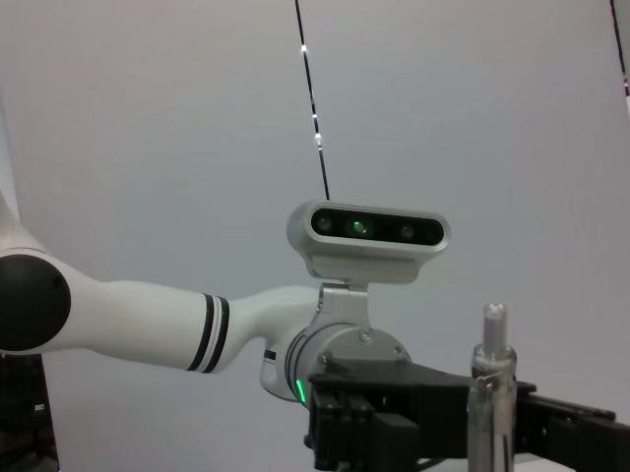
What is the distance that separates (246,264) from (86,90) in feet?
0.986

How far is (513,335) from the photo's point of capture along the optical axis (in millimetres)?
776

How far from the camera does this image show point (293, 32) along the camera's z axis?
2.530ft

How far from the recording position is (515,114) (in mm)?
774

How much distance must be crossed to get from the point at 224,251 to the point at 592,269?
47.5cm

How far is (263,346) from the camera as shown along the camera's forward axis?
2.536 feet

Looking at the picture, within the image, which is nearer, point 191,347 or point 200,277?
point 191,347

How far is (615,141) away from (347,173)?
346 millimetres

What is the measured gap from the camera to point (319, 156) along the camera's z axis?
77.4cm

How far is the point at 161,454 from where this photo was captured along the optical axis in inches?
30.50

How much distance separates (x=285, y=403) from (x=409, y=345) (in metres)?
0.178

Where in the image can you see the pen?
(489,394)

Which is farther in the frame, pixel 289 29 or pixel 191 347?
pixel 289 29

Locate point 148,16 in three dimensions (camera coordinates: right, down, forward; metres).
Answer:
(-0.221, -0.283, 0.768)

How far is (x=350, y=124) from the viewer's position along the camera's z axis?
77.3 cm

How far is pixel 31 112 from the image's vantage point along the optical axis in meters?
0.765

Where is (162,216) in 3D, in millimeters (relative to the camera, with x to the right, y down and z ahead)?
(-204, -26, 769)
